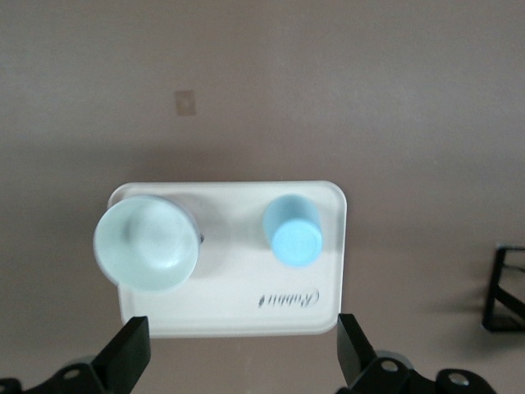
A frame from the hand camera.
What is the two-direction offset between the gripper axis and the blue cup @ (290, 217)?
It's 1.5 in to the right and 1.1 in up.

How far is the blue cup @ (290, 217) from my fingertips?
7.4 in away.

